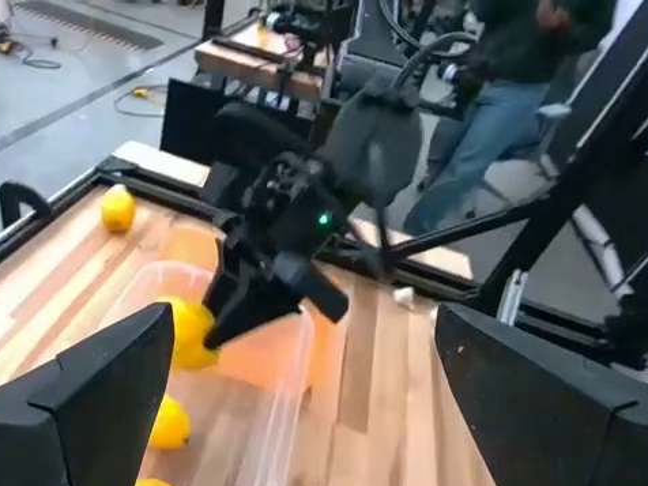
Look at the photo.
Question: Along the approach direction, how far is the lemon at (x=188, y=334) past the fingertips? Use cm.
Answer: 21.2 centimeters ahead.

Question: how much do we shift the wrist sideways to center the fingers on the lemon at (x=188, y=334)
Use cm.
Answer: Roughly 7.6 centimeters left.

